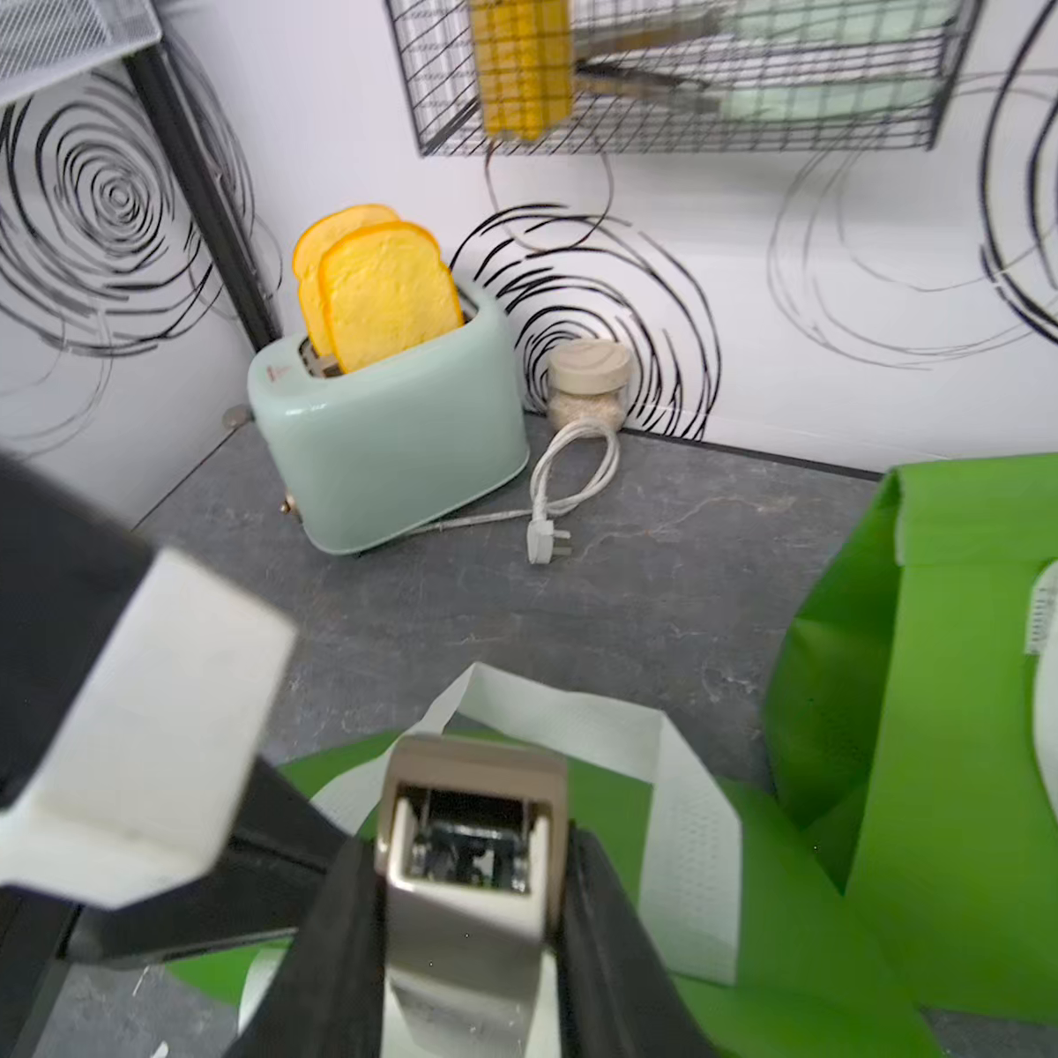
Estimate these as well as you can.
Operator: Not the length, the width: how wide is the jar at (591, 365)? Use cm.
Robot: 7.4 cm.
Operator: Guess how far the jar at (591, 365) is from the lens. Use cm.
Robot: 56.9 cm.
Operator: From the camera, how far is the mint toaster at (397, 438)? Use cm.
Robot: 48.7 cm.
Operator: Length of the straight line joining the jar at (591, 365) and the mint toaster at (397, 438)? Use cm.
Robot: 21.0 cm.
